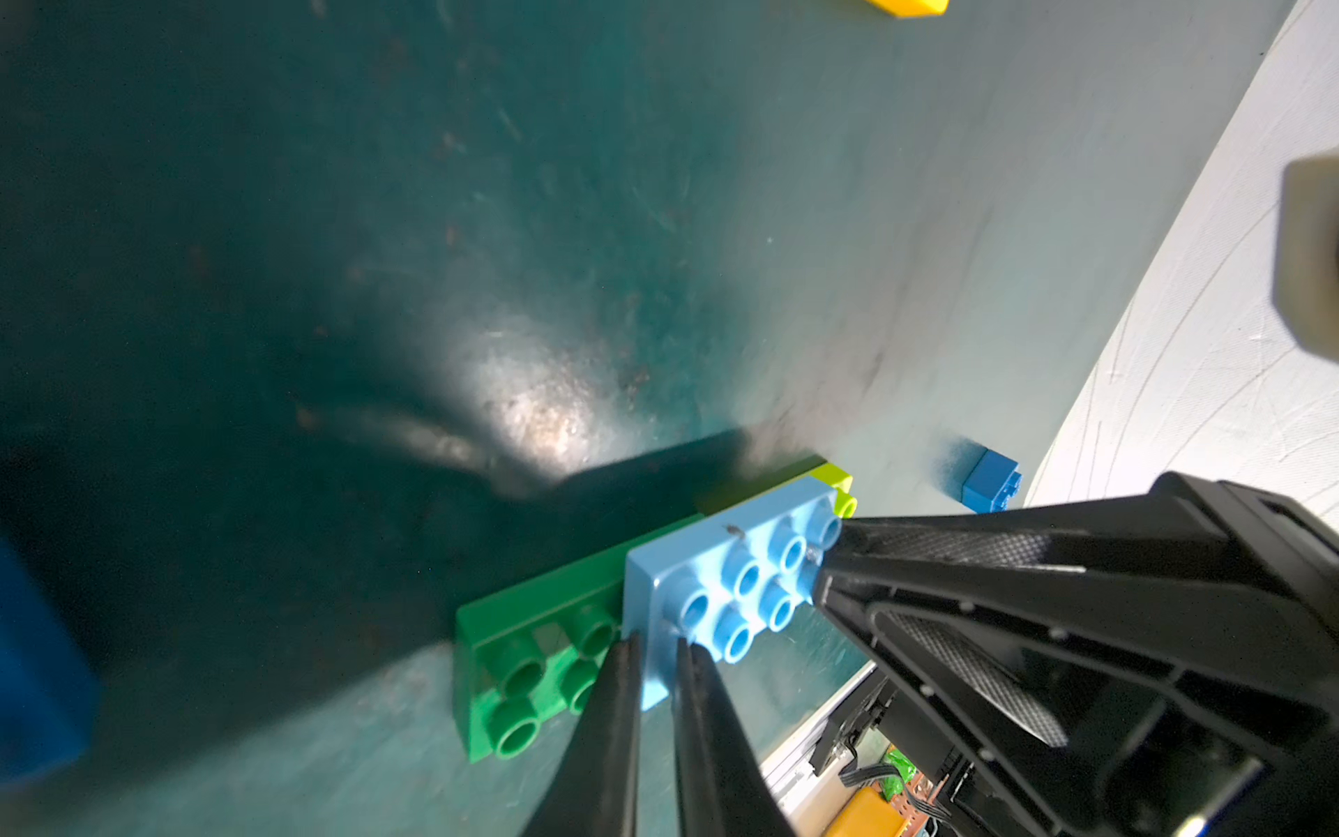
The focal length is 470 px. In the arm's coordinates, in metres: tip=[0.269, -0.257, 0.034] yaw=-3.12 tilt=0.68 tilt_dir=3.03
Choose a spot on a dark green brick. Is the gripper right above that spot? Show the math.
Dark green brick: pixel (536, 637)
Spot straight below the gripper: (666, 674)
Gap right in the picture: about -0.020 m
Gap up in the picture: about 0.015 m
Picture right, in the arm's axes = (cos(yaw), sin(yaw)) = (cos(-3.12), sin(-3.12)) = (-1.000, -0.022)
Picture up, in the arm's axes = (-sin(yaw), cos(yaw)) = (0.022, -1.000)
Move = gap right * picture right + gap up * picture up = -0.020 * (-1.000, -0.022) + 0.015 * (0.022, -1.000) = (0.020, -0.015) m
Goal = tip + move = (0.269, -0.257) + (0.020, -0.015) = (0.289, -0.272) m
Distance to move = sqrt(0.020^2 + (-0.015)^2) = 0.025 m
Lined up (within 0.02 m)? 0.025 >= 0.02, so no
